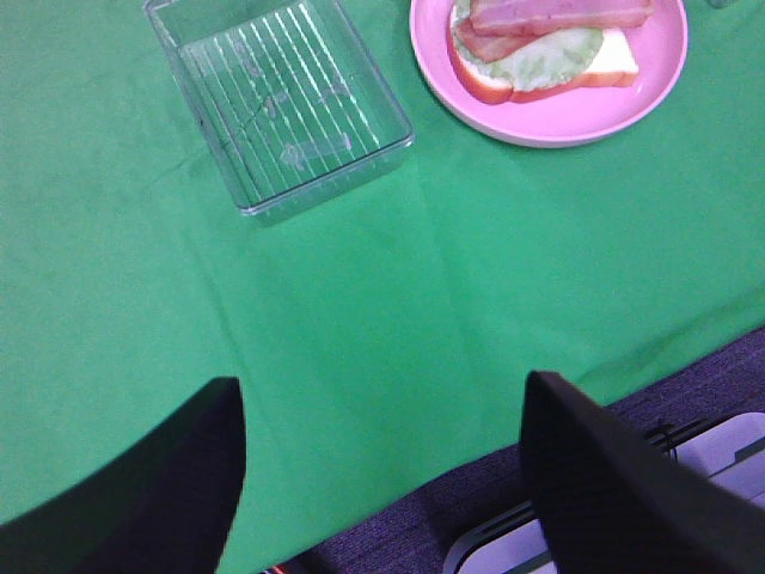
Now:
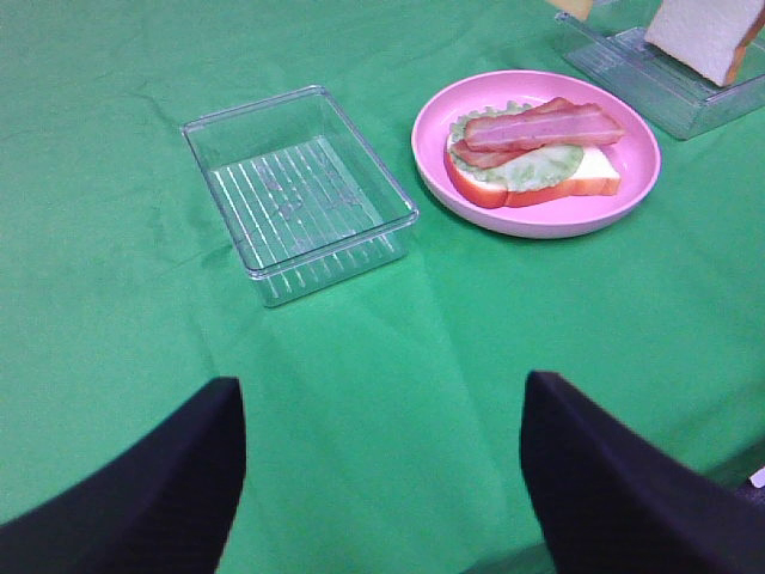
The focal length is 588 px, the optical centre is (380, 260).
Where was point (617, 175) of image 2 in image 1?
[636, 67]
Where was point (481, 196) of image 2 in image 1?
[483, 92]
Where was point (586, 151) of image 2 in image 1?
[606, 36]
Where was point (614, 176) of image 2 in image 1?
[633, 69]
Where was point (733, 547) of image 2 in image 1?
on the gripper
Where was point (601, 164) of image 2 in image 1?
[621, 53]
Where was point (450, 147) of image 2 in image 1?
[453, 25]
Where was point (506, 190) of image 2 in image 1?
[511, 88]
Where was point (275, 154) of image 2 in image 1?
[253, 24]
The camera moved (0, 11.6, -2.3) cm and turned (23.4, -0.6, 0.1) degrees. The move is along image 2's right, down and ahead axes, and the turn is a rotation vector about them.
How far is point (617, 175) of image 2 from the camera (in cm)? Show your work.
Same point in image 1: (636, 67)
Lens distortion: small
Without the rotation = (636, 67) rotated by (-23.4, 0.6, -0.1) degrees = (631, 313)
Parallax in y = 313 - 175 = 138 px
Pixels from centre = 313 - 260 = 53 px
Depth = (focal length × move down - pixels from centre × move ahead) / parallax = (588 × 11.6 - 53 × (-2.3)) / 138 = (6820.8 - (-121.9)) / 138 = 6942.7 / 138 = 50.3 cm
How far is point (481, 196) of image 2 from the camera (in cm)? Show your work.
Same point in image 1: (483, 92)
Lens distortion: small
Without the rotation = (483, 92) rotated by (-23.4, 0.6, -0.1) degrees = (486, 337)
Parallax in y = 337 - 196 = 141 px
Pixels from centre = 337 - 260 = 77 px
Depth = (focal length × move down - pixels from centre × move ahead) / parallax = (588 × 11.6 - 77 × (-2.3)) / 141 = (6820.8 - (-177.1)) / 141 = 6997.9 / 141 = 49.6 cm
